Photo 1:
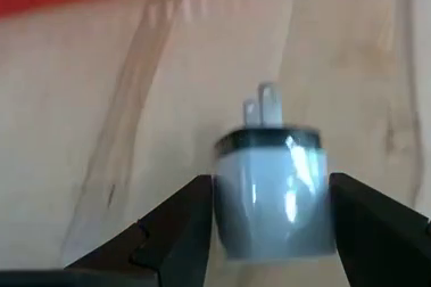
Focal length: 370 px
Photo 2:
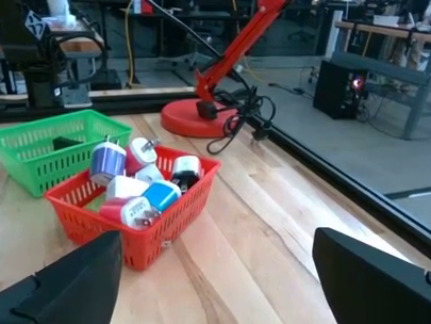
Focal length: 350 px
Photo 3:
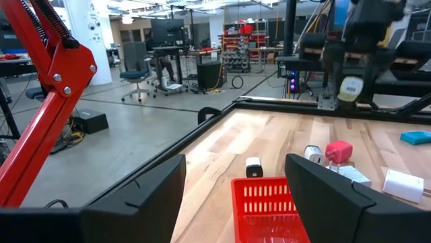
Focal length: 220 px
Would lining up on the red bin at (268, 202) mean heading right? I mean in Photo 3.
Yes.
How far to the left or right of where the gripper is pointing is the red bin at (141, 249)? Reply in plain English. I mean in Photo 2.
Roughly 56 millimetres to the left.
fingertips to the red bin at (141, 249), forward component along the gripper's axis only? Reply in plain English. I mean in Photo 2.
156 millimetres ahead.
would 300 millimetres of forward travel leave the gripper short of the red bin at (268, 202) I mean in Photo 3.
No.
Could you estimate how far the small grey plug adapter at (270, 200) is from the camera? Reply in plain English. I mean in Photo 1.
101 millimetres.
